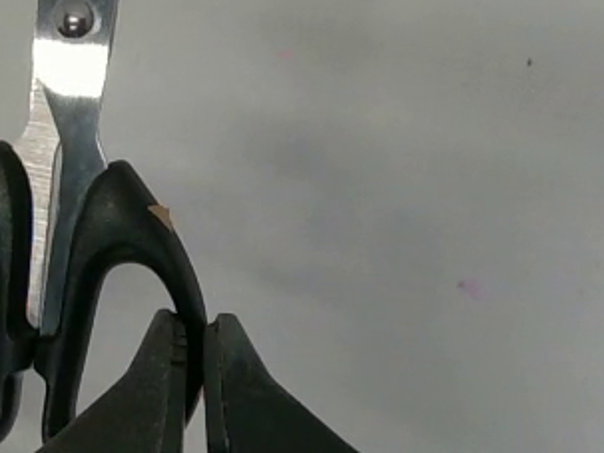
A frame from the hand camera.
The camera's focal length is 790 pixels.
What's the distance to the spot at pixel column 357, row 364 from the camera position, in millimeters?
307 mm
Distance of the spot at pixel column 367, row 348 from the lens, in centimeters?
30.5 cm
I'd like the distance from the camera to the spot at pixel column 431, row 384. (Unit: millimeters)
296 mm
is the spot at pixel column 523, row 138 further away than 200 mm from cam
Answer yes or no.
yes
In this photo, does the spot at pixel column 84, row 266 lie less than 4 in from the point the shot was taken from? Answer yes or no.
no
